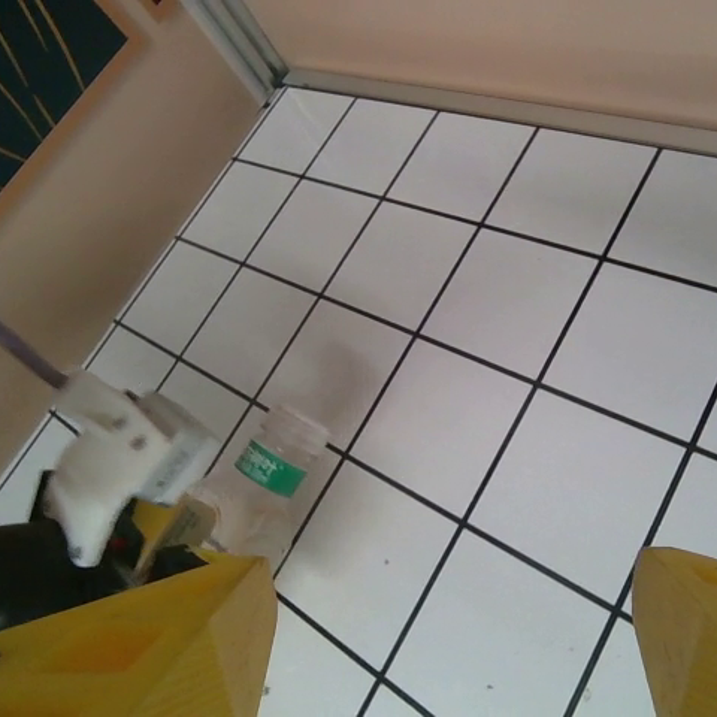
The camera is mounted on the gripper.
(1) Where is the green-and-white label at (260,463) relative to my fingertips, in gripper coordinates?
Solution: left by 10.6 cm, down by 13.3 cm and forward by 21.4 cm
